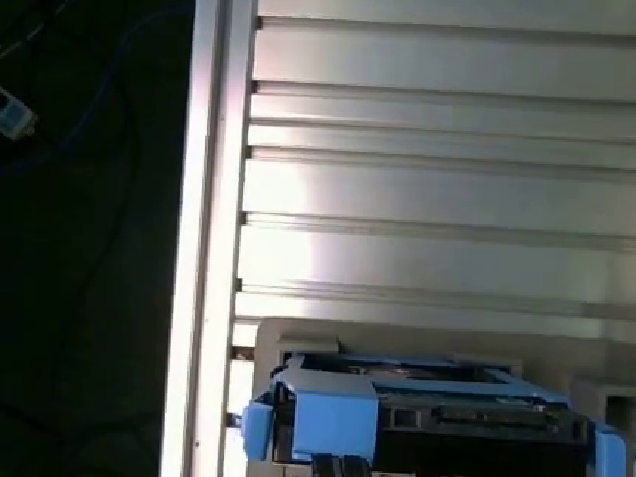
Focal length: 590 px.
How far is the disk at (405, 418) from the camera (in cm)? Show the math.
Real size ~ 11.6 cm
Endpoints: (244, 408), (618, 433)
Size in pixels = sqrt((618 - 244)**2 + (433 - 408)**2) = 375 px
Depth = focal length * real size / size in pixels = 590 * 11.6 / 375 = 18.3 cm
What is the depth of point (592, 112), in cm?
34.3
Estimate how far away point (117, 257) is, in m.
1.20
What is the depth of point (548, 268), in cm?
34.0
